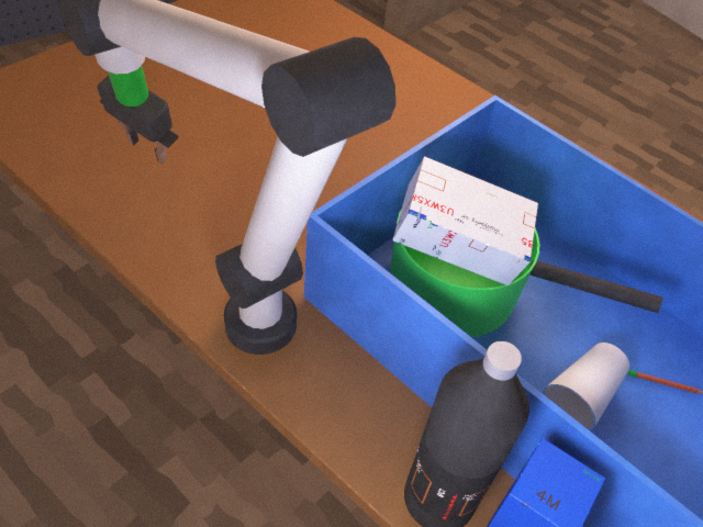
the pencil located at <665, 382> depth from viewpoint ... 0.949 meters
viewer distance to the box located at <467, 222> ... 0.852 meters
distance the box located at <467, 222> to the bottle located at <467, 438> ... 0.309 meters
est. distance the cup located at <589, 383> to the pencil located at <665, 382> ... 0.166 meters
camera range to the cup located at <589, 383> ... 0.859 meters
